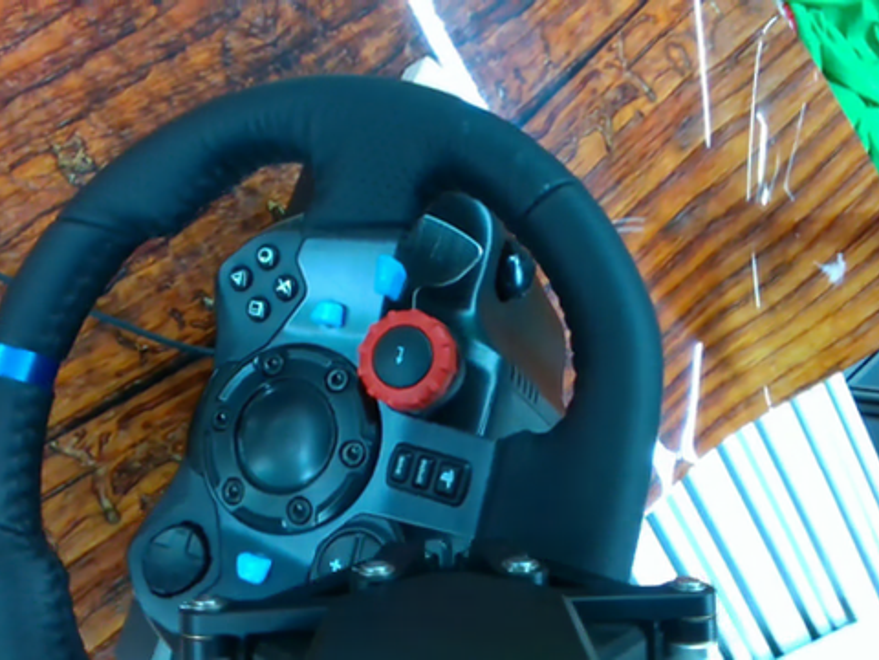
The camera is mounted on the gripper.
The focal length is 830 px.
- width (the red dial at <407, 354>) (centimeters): 3.5
